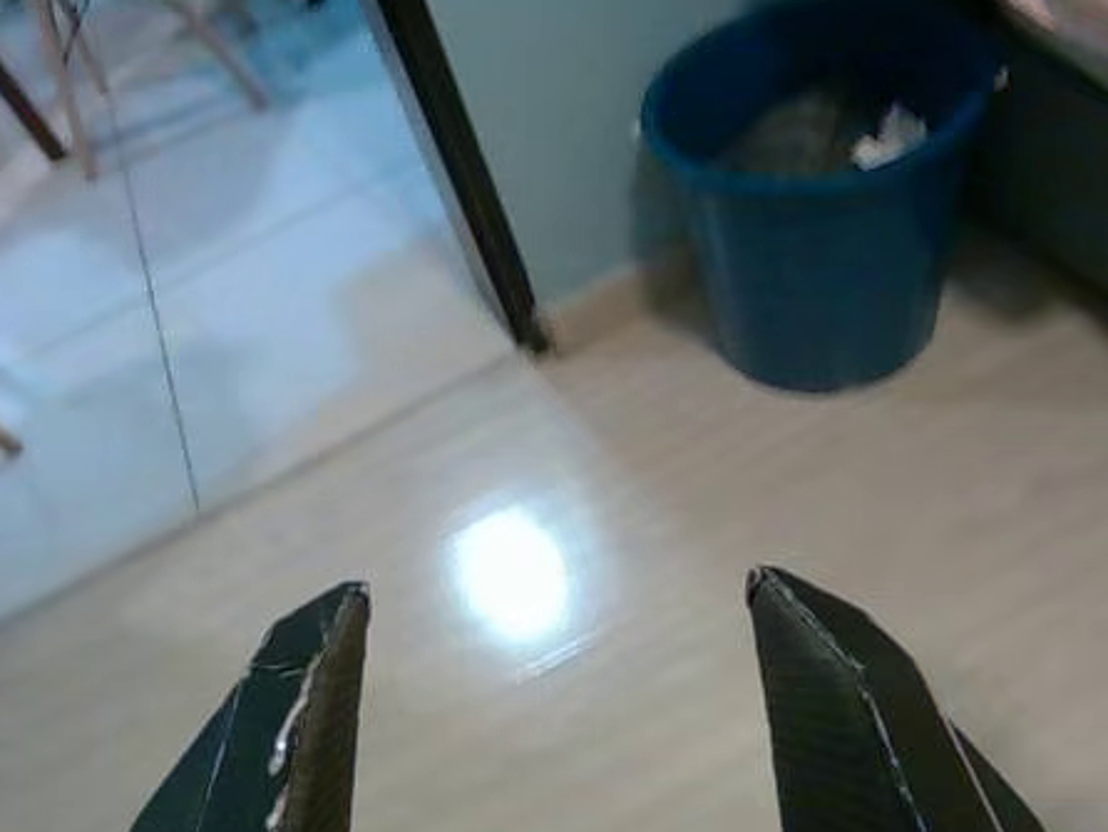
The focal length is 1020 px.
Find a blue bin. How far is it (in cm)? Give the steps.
Location: (821, 264)
Edges: (647, 140), (955, 218)
Apparent size = √((955 − 647)² + (218 − 140)²) = 318 px
True size ≈ 27.2 cm
Distance from the camera = focal length × true size ÷ apparent size = 1020 × 27.2 ÷ 318 = 87.2 cm
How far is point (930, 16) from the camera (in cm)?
90.2
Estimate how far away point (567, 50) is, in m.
0.95
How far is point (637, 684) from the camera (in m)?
0.89
